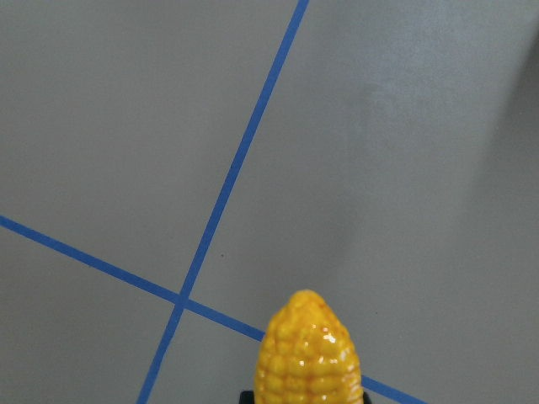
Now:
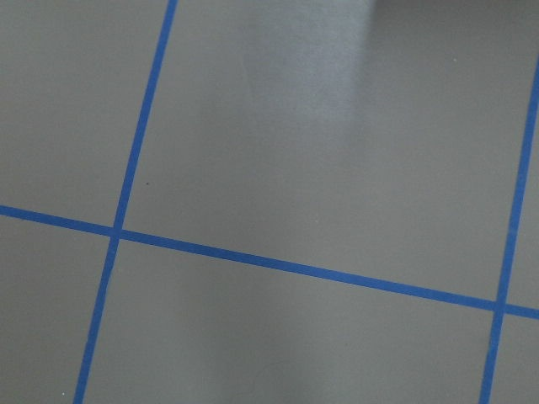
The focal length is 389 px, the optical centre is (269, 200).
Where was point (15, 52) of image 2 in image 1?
[110, 91]
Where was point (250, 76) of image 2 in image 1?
[353, 158]
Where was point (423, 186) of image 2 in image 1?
[531, 320]
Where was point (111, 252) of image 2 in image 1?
[174, 320]
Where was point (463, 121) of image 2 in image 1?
out of view
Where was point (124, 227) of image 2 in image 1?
[190, 297]
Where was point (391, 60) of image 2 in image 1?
[520, 167]
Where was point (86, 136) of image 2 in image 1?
[167, 193]
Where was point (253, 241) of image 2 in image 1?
hidden
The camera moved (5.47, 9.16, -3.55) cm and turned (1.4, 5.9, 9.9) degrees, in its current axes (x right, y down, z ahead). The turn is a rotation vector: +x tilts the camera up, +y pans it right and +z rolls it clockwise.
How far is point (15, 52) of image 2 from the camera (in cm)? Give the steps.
In image 1: (110, 91)
Lens distortion: small
With the camera's turn undone = (110, 91) rotated by (-1.4, -5.9, -9.9) degrees = (46, 130)
Disparity in y = 130 - 52 = 78 px
Pixels from centre = 130 - 200 = -70 px
Depth = (focal length * move down - pixels from centre * move ahead) / disparity = (389 * 9.16 - (-70) * (-3.55)) / 78 = (3563.24 - 248.5) / 78 = 3314.74 / 78 = 42.5 cm
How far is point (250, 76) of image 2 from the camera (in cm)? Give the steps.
In image 1: (353, 158)
Lens distortion: small
With the camera's turn undone = (353, 158) rotated by (-1.4, -5.9, -9.9) degrees = (304, 158)
Disparity in y = 158 - 76 = 82 px
Pixels from centre = 158 - 200 = -42 px
Depth = (focal length * move down - pixels from centre * move ahead) / disparity = (389 * 9.16 - (-42) * (-3.55)) / 82 = (3563.24 - 149.1) / 82 = 3414.14 / 82 = 41.6 cm
